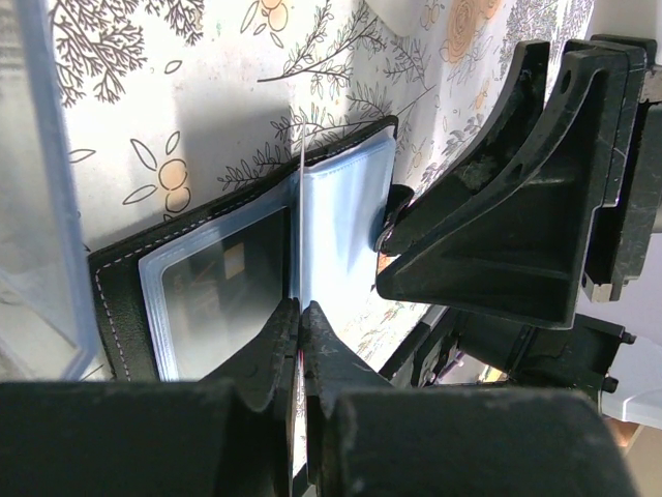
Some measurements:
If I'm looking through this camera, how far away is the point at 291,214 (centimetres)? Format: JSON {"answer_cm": 16.8}
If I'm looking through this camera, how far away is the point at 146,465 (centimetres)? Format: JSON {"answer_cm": 2.9}
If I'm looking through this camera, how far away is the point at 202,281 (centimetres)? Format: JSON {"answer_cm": 13.4}
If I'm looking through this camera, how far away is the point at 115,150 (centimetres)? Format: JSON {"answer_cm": 10.7}
